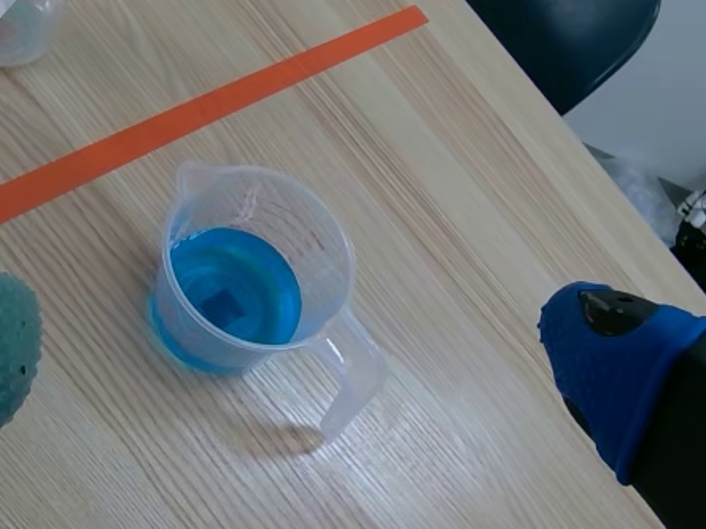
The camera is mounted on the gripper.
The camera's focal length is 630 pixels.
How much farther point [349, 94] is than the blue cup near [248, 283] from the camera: 12.0 cm.
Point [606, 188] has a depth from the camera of 57.9 cm.
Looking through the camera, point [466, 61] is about 55.6 cm away.
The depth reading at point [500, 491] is 39.9 cm.
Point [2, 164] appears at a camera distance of 33.8 cm.
